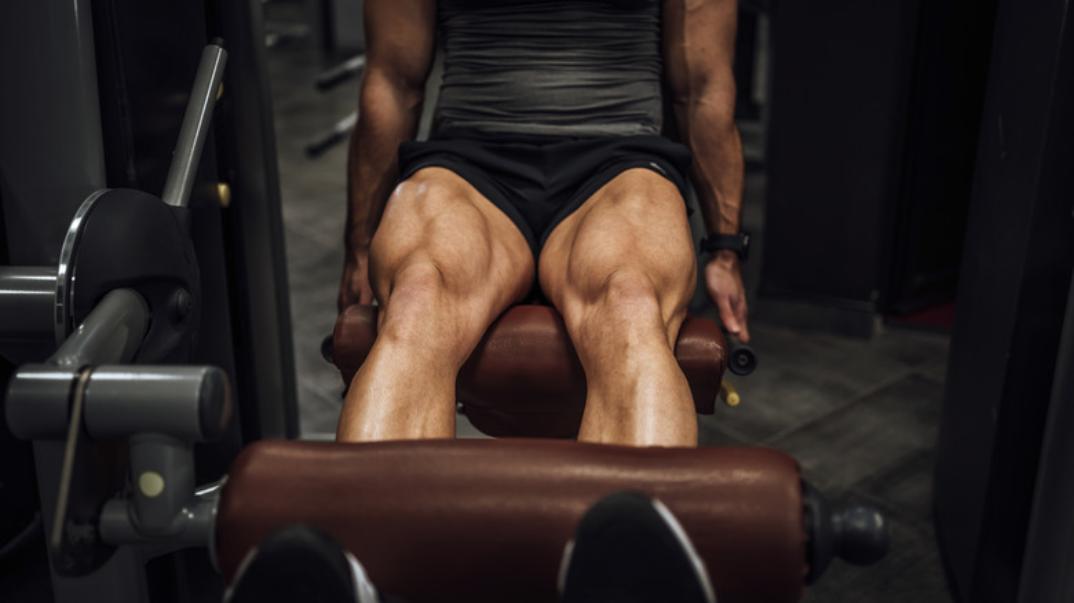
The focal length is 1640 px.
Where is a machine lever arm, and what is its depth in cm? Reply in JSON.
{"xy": [194, 125], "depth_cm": 196.3}
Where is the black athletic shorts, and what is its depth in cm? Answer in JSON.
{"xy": [543, 171], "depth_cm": 218.0}
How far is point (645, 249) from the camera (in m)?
1.995
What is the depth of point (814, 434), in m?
2.981
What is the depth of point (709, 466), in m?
1.577
